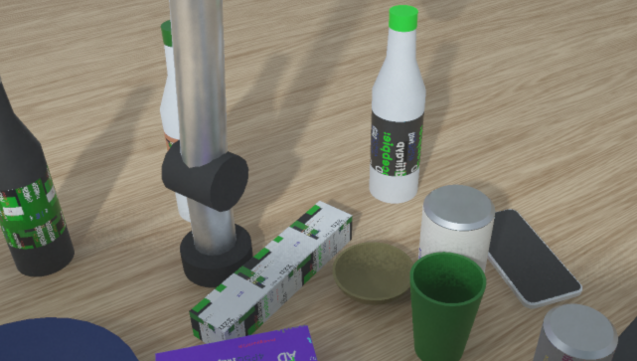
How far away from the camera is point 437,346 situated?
607 mm

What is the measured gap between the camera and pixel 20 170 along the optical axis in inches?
26.08

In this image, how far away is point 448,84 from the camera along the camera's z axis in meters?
1.058

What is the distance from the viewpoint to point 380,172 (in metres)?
0.806

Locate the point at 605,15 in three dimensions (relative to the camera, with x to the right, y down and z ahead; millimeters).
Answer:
(533, -306, 1258)

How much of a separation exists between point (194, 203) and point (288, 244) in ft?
0.359

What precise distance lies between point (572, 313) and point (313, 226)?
1.017 feet

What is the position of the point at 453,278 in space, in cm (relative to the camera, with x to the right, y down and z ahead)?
(12.4, 9.1, 62.7)

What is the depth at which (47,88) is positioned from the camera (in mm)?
1065

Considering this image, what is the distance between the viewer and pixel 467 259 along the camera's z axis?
0.610 meters

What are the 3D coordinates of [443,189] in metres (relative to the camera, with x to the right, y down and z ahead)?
(0.118, 0.008, 0.645)

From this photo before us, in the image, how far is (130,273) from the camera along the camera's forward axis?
73.8 centimetres

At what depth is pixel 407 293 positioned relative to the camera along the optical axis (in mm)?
705

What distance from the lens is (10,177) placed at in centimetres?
66.1

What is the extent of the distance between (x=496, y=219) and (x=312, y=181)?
0.756ft

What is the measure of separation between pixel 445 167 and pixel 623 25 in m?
0.579
